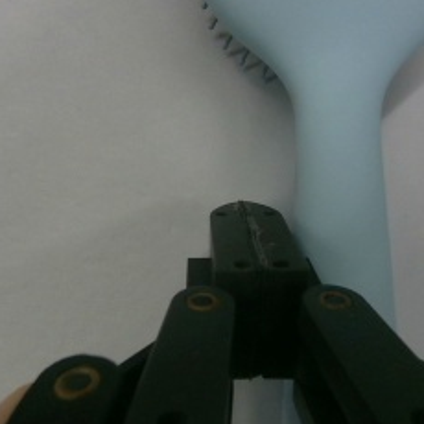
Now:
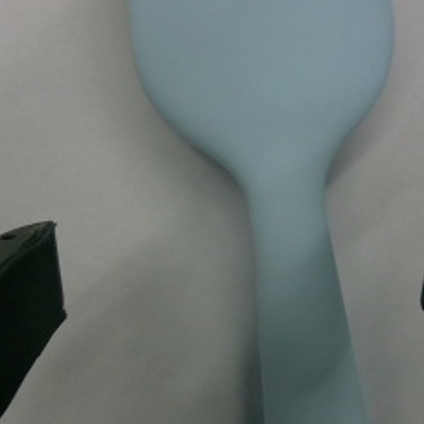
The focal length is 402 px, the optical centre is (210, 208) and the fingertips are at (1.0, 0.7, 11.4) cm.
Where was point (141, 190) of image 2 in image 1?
[187, 122]
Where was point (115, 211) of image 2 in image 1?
[159, 144]
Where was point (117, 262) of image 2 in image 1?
[163, 199]
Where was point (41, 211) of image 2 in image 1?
[80, 145]
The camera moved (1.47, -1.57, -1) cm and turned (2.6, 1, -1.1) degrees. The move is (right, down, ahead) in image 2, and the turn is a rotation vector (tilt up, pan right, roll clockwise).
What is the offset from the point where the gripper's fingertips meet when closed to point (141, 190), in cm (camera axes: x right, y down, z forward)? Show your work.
Same point in image 1: (187, 122)
Lens distortion: small
Corrected for the turn = (187, 122) rotated by (-2.6, -1, 1.1) degrees = (182, 140)
Parallax in y = 140 − 190 = -50 px
Pixels from centre = 140 − 208 = -68 px
Depth = (focal length × move down − pixels from centre × move ahead) / parallax = (402 × (-1.57) − (-68) × (-1)) / (-50) = (-631.14 − 68) / (-50) = -699.14 / (-50) = 14.0 cm
Right of the camera = (x − centre x) × depth / focal length = (141 − 210) × 14.0 / 402 = -2.4 cm
Down from the camera = (y − centre y) × depth / focal length = (190 − 208) × 14.0 / 402 = -0.6 cm
From the fingertips = (right, down, depth) − fingertips = (-2.4, -0.6, 14.0) − (1.0, 0.7, 11.4) = (-3.4, -1.3, 2.6) cm
Between the fingers? no
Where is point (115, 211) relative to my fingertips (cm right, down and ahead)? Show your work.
Same point in image 1: (159, 144)
Lens distortion: small
Corrected for the turn = (159, 144) rotated by (-2.6, -1, 1.1) degrees = (153, 161)
Parallax in y = 161 − 211 = -50 px
Pixels from centre = 161 − 208 = -47 px
Depth = (focal length × move down − pixels from centre × move ahead) / parallax = (402 × (-1.57) − (-47) × (-1)) / (-50) = (-631.14 − 47) / (-50) = -678.14 / (-50) = 13.6 cm
Right of the camera = (x − centre x) × depth / focal length = (115 − 210) × 13.6 / 402 = -3.2 cm
Down from the camera = (y − centre y) × depth / focal length = (211 − 208) × 13.6 / 402 = 0.1 cm
From the fingertips = (right, down, depth) − fingertips = (-3.2, 0.1, 13.6) − (1.0, 0.7, 11.4) = (-4.2, -0.6, 2.2) cm
Between the fingers? no
